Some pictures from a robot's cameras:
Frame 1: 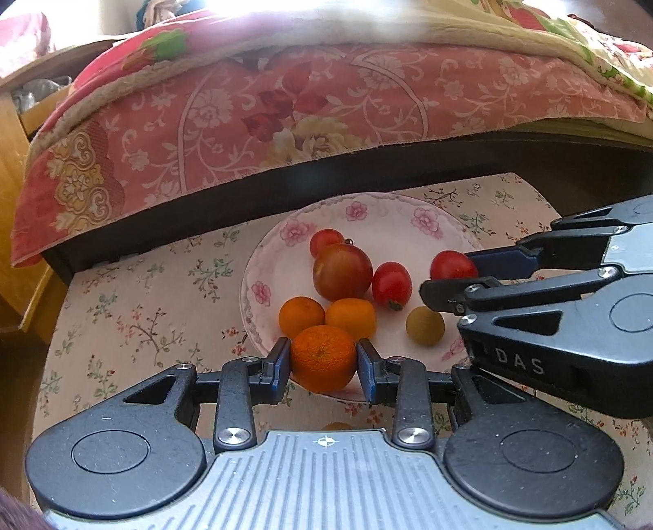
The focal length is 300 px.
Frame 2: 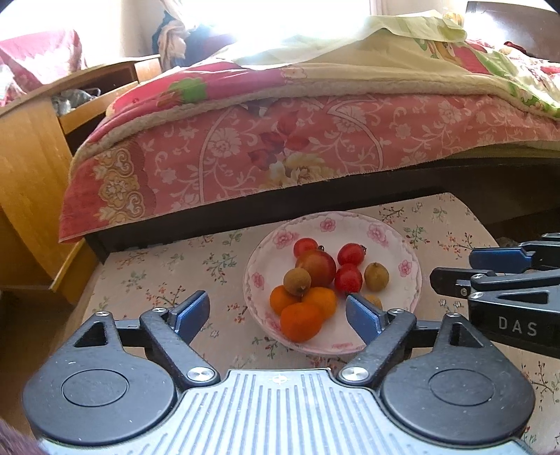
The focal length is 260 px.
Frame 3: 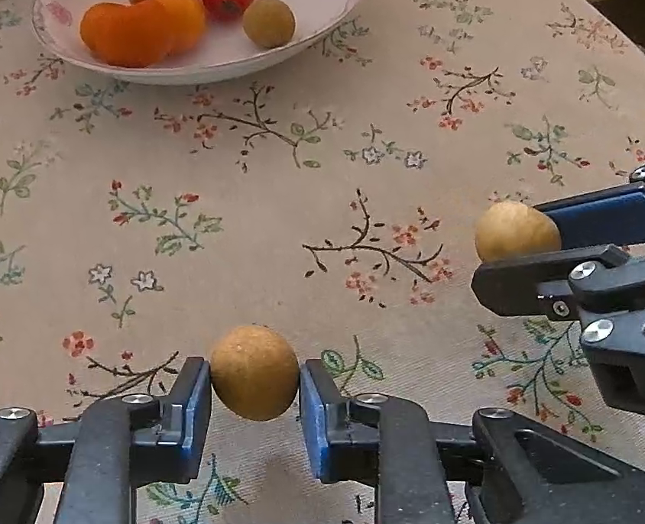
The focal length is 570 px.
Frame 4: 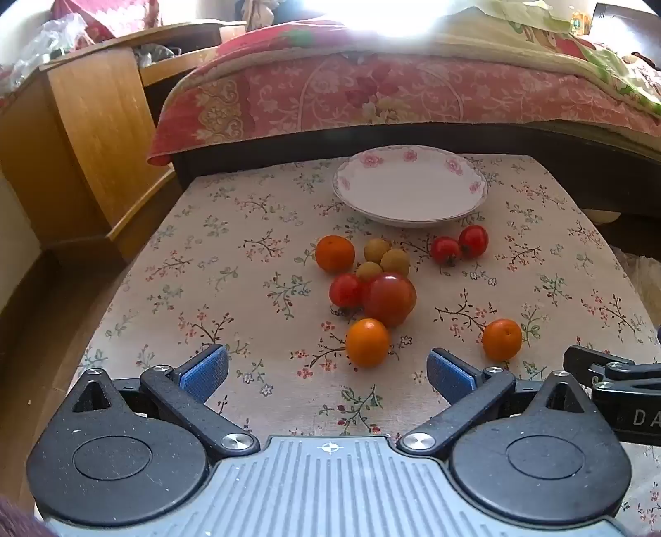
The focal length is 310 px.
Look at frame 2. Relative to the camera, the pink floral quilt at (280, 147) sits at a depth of 0.32 meters.
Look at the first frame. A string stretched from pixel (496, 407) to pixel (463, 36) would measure 0.34 meters.
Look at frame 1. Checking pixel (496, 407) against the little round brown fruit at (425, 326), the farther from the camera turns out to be the little round brown fruit at (425, 326).
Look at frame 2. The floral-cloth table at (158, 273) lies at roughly 0.33 meters from the camera.
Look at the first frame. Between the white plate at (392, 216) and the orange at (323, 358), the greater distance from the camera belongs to the white plate.
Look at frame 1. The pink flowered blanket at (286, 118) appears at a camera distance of 0.26 meters.
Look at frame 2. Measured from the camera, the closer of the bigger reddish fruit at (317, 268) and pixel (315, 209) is the bigger reddish fruit at (317, 268).
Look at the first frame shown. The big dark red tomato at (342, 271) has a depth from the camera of 0.21 meters.
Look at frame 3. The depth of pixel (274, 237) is 0.22 meters.
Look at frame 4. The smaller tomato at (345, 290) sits 0.24 meters from the camera.
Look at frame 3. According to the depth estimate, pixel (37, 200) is 0.23 meters from the camera.
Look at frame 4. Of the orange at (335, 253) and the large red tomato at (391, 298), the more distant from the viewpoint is the orange.
